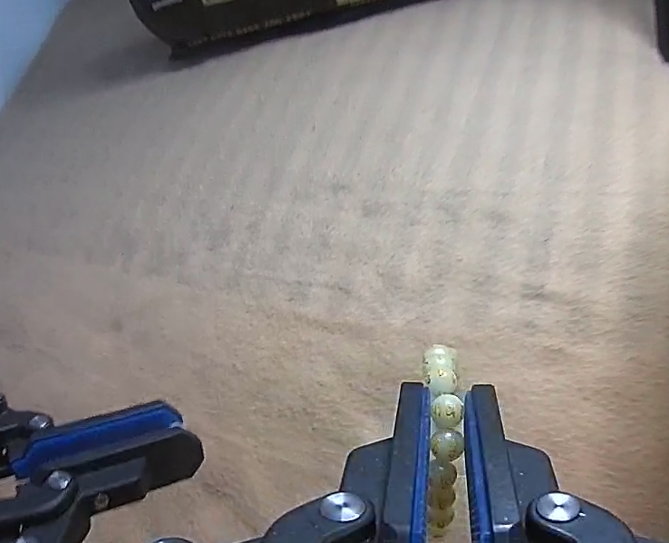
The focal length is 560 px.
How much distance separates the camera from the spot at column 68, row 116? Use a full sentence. The spot at column 68, row 116 has a depth from the camera of 46.6 cm.
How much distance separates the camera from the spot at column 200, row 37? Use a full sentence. The spot at column 200, row 37 has a depth from the camera of 40.3 cm.
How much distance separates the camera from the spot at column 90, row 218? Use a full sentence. The spot at column 90, row 218 has a depth from the camera of 37.1 cm.
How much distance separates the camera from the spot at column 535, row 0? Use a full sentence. The spot at column 535, row 0 has a depth from the camera of 31.8 cm.
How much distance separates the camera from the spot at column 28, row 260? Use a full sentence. The spot at column 28, row 260 has a depth from the camera of 38.0 cm.
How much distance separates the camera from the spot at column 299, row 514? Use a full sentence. The spot at column 299, row 514 has a depth from the camera of 8.2 cm.
